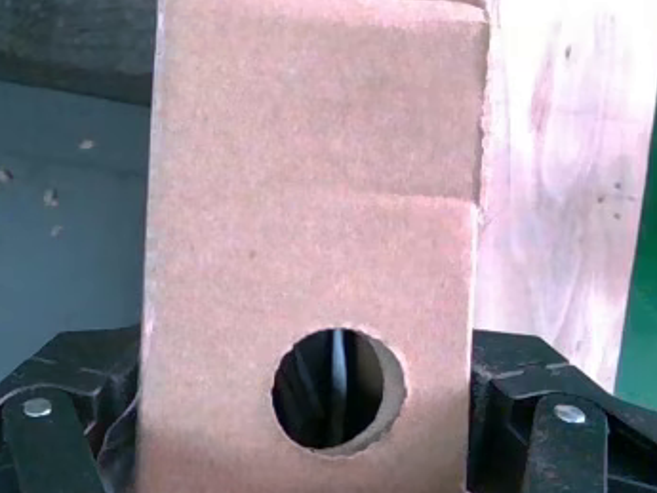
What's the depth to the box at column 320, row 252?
Around 12.3 centimetres.
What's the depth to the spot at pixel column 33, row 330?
Around 48.5 centimetres.
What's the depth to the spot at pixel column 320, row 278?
Around 12.3 centimetres.
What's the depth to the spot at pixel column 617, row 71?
Around 52.1 centimetres.
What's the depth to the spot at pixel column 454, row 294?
Around 12.6 centimetres.
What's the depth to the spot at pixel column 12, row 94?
Around 46.3 centimetres.
